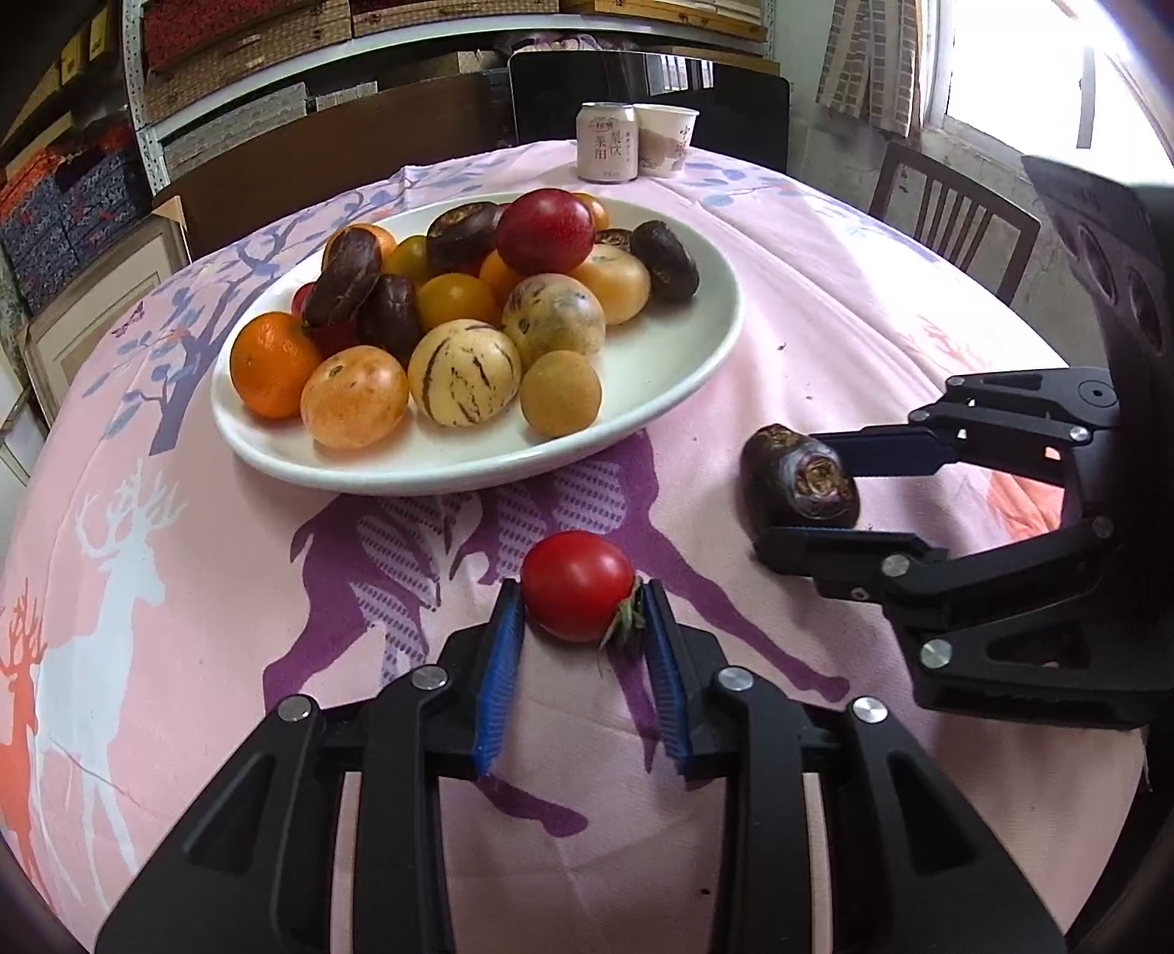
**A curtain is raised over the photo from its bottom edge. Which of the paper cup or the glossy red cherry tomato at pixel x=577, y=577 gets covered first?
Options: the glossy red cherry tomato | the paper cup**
the glossy red cherry tomato

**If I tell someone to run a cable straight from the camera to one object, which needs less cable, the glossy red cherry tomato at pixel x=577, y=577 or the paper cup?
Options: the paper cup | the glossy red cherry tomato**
the glossy red cherry tomato

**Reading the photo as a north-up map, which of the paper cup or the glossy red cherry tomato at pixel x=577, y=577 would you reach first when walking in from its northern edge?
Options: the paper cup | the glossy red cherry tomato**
the paper cup

